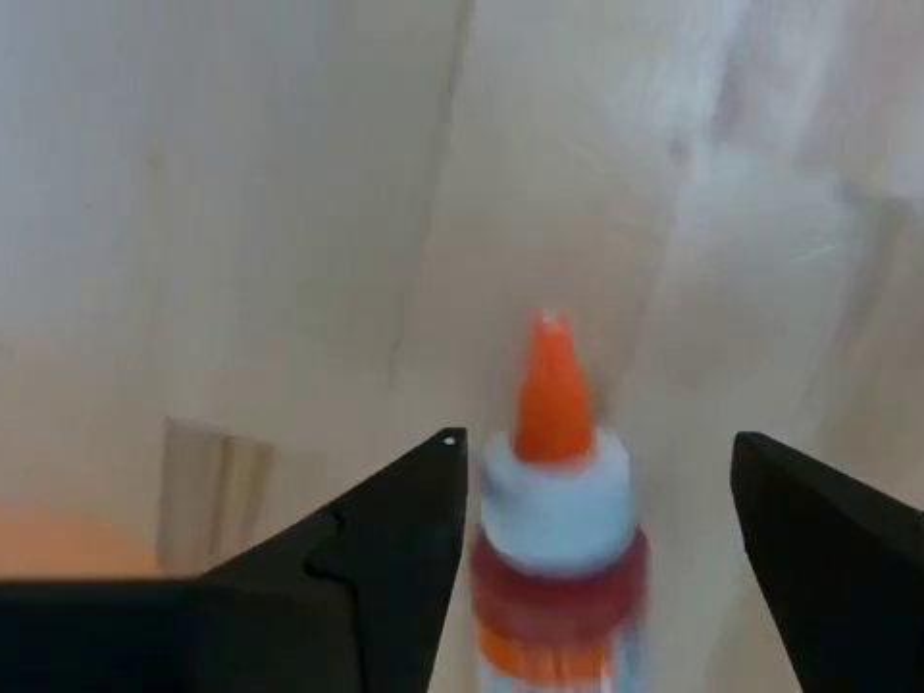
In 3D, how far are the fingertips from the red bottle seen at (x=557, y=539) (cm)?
1.8 cm.
